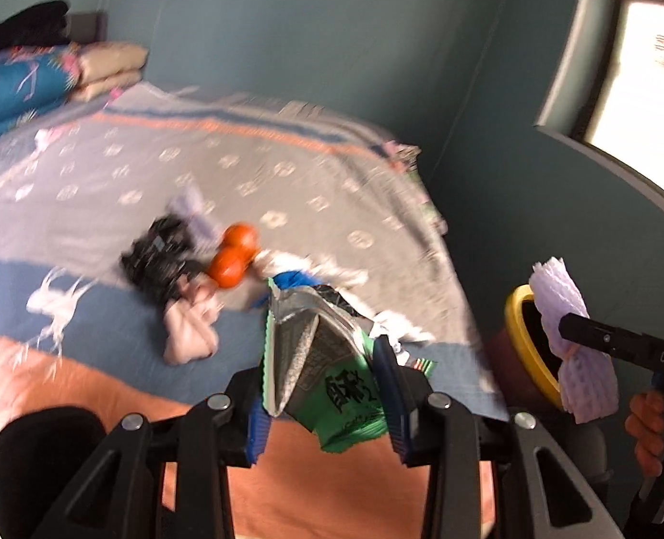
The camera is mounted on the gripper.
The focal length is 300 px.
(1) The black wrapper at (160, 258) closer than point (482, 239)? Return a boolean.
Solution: True
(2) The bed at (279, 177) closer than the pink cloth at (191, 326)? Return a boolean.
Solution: False
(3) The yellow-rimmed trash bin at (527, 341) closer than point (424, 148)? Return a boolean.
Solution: True
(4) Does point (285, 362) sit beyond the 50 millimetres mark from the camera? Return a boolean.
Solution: True
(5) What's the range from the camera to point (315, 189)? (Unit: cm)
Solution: 62.9
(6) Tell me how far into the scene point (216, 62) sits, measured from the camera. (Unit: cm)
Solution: 142.0
